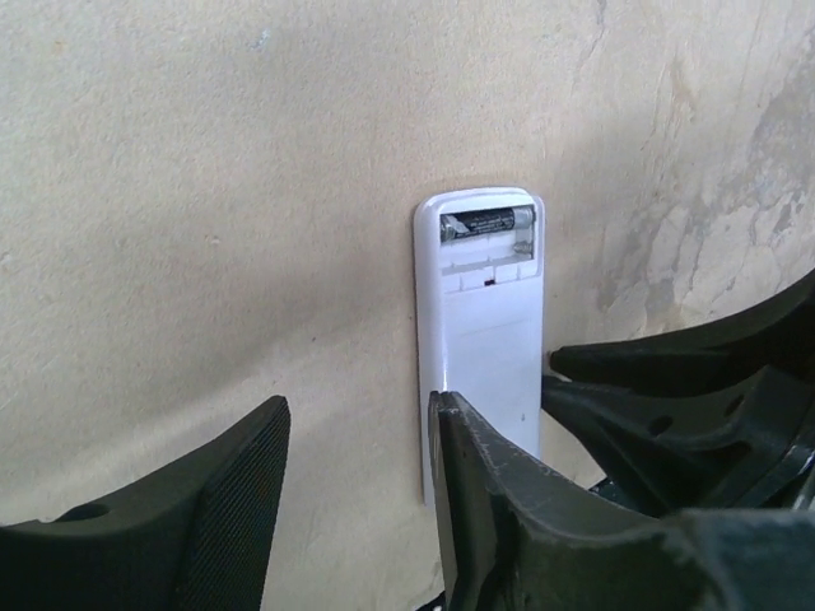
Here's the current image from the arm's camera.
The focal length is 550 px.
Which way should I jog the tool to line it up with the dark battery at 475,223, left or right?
Right
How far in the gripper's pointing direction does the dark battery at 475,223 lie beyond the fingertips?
~3 inches
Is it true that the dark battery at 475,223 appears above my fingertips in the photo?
Yes
